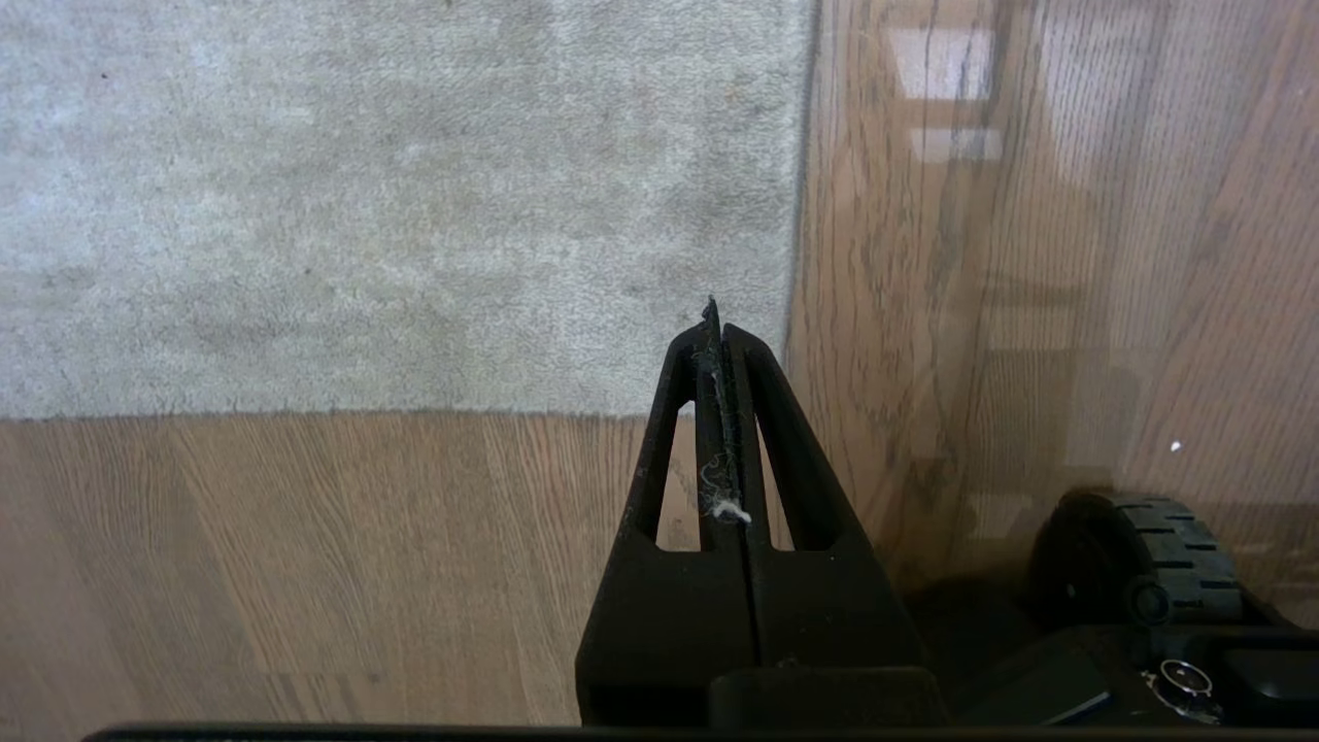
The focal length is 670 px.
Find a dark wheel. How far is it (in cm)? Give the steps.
Pixel: (1128, 560)
Edges: (1032, 557), (1229, 559)
Apparent size = sqrt((1229 - 1032)^2 + (559 - 557)^2) = 197 px
True size ≈ 13.4 cm
Depth = focal length * true size / apparent size = 670 * 13.4 / 197 = 45.6 cm
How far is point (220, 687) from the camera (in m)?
0.670
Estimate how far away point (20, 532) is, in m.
0.603
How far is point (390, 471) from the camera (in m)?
0.539
